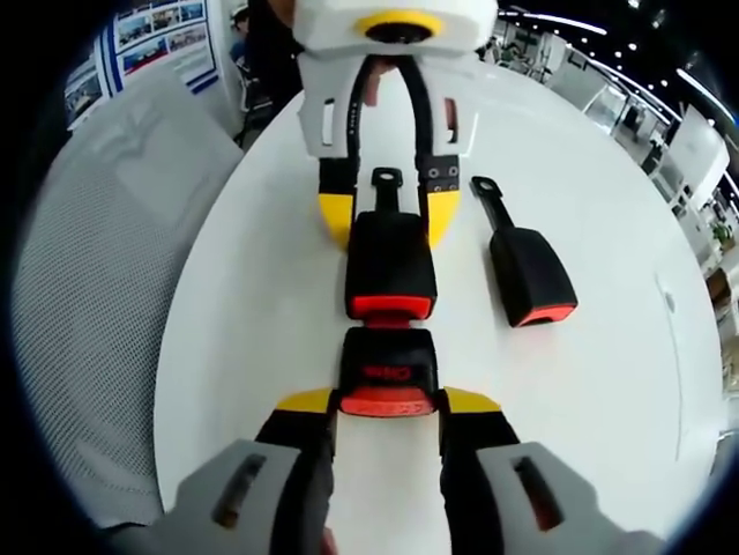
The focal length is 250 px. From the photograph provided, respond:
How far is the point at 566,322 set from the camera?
147 mm

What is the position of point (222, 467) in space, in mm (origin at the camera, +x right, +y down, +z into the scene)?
(-44, 52, 44)

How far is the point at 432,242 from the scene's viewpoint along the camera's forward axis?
0.160 meters

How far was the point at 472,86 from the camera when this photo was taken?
442mm

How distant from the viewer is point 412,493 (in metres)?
0.098

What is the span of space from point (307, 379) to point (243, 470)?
8.4cm

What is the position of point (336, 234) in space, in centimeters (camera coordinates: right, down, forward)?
(-2.7, -3.3, 15.6)

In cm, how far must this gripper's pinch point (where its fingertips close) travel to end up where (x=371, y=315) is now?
4.6

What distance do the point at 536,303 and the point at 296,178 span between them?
0.750 feet

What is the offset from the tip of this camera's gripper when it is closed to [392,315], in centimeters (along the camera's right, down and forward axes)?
(0.4, -4.5, 0.9)

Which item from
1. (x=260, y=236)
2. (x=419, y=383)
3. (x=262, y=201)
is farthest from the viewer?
(x=262, y=201)

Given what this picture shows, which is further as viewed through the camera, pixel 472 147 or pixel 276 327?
pixel 472 147

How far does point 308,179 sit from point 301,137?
0.342ft

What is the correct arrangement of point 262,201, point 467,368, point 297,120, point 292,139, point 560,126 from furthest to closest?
1. point 560,126
2. point 297,120
3. point 292,139
4. point 262,201
5. point 467,368

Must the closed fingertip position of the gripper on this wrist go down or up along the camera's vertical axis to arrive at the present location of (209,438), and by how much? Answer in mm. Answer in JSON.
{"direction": "down", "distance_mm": 37}

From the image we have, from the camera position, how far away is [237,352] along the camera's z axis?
135 millimetres

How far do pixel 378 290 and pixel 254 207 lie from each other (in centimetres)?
15.4

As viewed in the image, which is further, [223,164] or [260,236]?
[223,164]

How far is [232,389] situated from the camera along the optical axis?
0.123 m

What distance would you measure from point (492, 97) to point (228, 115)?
184.8cm

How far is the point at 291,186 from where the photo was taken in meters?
0.210

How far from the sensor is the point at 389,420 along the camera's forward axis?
0.392 ft

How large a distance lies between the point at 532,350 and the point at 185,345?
0.245 meters

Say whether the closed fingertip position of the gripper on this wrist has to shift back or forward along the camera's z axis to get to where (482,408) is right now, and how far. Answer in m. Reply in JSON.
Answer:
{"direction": "back", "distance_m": 0.043}

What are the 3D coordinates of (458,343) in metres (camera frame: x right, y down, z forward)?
(0.049, 0.037, 0.141)

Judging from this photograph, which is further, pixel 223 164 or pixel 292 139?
pixel 292 139

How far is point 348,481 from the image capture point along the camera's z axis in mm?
101
